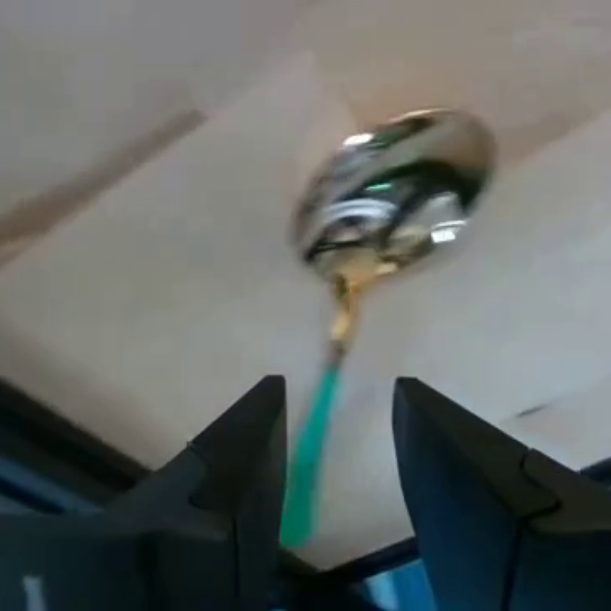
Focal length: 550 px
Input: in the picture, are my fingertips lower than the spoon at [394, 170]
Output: Yes.
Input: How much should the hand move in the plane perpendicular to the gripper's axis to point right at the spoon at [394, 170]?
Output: Correction is 0.014 m right and 0.041 m up.
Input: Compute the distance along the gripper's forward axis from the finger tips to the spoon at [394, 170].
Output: Roughly 0.045 m.
